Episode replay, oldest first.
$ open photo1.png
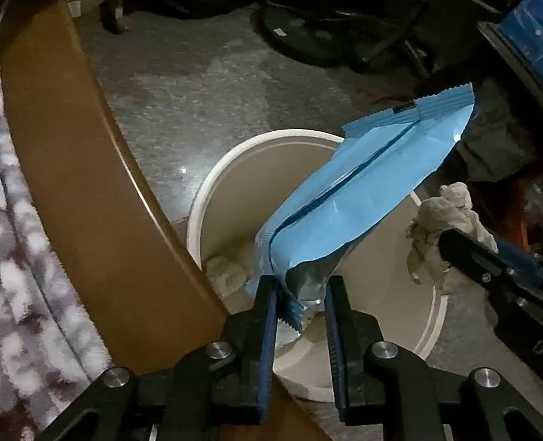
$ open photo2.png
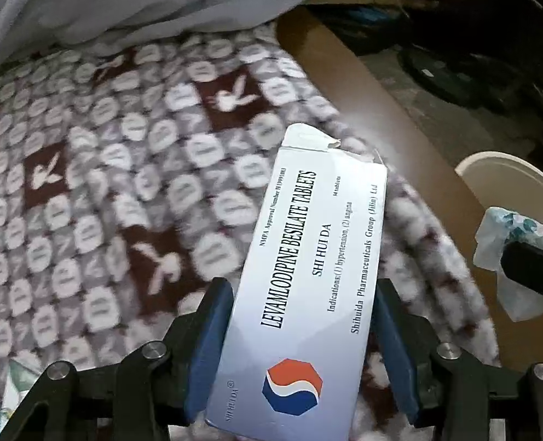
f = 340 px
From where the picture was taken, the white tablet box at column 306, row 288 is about 11 cm away.
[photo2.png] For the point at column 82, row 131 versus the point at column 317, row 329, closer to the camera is the point at column 317, row 329.
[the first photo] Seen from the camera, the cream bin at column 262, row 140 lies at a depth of 31 cm.
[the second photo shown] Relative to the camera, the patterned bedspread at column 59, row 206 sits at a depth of 22 cm.
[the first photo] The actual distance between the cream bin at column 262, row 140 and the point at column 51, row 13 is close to 24 cm.
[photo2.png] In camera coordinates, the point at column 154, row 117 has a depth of 25 cm.
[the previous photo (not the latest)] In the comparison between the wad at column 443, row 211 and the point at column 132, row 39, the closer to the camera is the wad at column 443, row 211.
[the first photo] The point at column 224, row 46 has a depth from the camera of 88 cm.
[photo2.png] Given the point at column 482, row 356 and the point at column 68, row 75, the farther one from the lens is the point at column 68, row 75.
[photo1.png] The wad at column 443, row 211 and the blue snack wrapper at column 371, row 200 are 8 cm apart.
